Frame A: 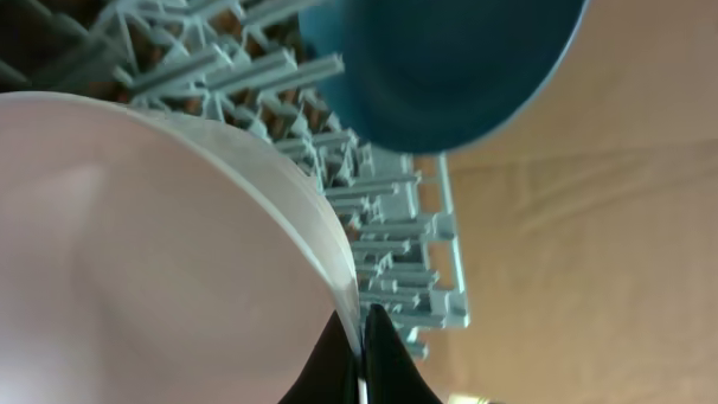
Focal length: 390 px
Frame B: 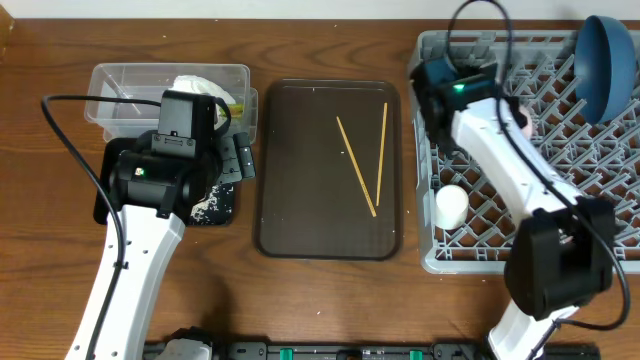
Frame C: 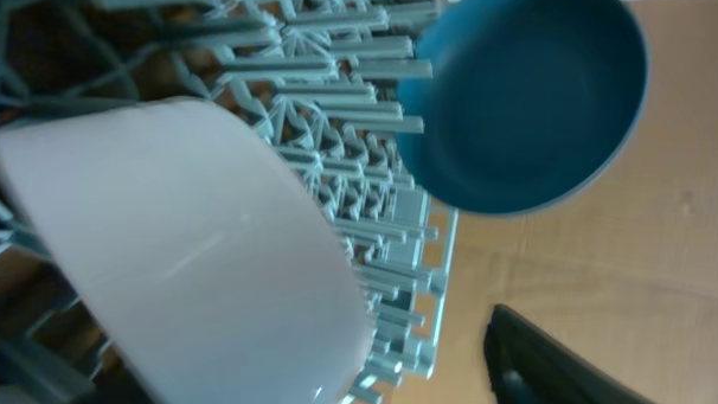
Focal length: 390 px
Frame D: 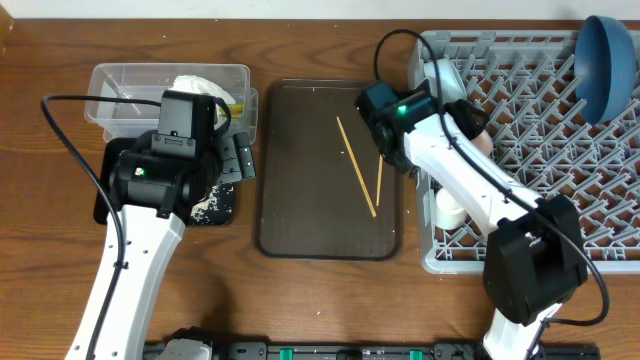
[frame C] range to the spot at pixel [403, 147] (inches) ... 15
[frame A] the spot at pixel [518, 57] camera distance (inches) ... 8
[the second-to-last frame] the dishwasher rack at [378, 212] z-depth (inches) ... 19
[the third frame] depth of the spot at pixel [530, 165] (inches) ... 13
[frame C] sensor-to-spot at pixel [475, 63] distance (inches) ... 14
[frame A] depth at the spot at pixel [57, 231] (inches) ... 5
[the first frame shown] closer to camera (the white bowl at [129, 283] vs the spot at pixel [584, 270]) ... white bowl at [129, 283]
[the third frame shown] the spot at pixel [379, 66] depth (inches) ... 15
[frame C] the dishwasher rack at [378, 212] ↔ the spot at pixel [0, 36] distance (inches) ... 15
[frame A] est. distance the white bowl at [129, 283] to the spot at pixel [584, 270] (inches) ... 22
